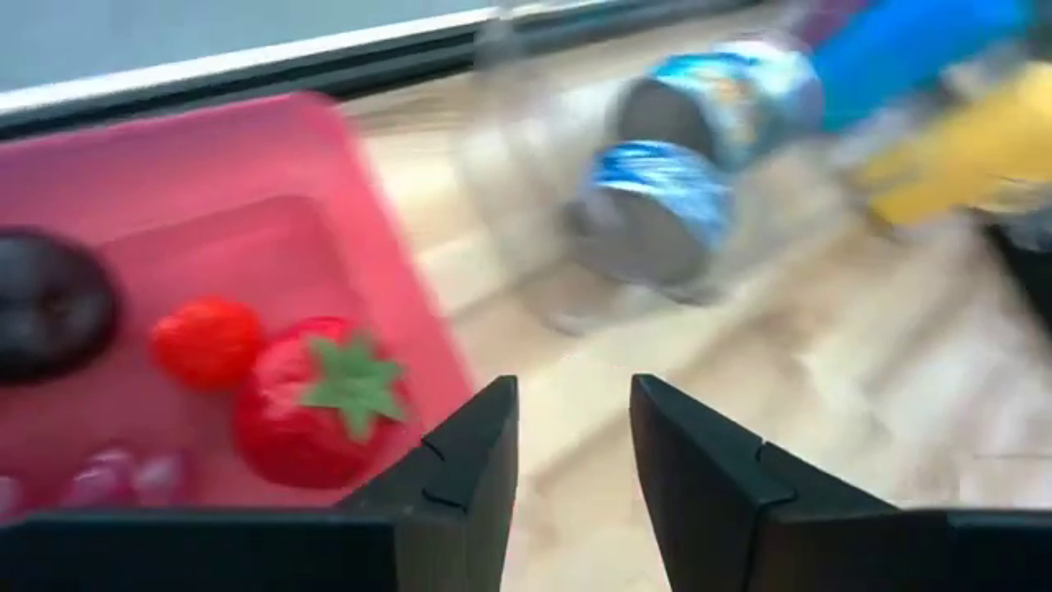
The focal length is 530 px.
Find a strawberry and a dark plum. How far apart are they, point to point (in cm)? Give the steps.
Strawberry: pixel (321, 403), depth ≈ 18.9 cm
Dark plum: pixel (48, 305), depth ≈ 17.9 cm
Gap in the image plane ≈ 9.6 cm
Depth gap = 18.9 − 17.9 = 1.0 cm
Straight-line distance = √(gap in the image plane² + depth gap²) = √(9.6² + 1.0²) = 9.7 cm
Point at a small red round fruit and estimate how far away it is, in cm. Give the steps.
Position in the image: (207, 342)
Edges: (181, 381), (231, 301)
Apparent size = √((231 − 181)² + (381 − 301)²) = 94 px
Physical size ≈ 3.4 cm
Distance from the camera = focal length × physical size / apparent size = 530 × 3.4 / 94 = 19.2 cm
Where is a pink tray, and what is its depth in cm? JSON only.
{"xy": [355, 165], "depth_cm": 22.1}
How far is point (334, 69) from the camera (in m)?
0.285
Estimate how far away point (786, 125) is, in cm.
32.5
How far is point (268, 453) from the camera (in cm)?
18.9
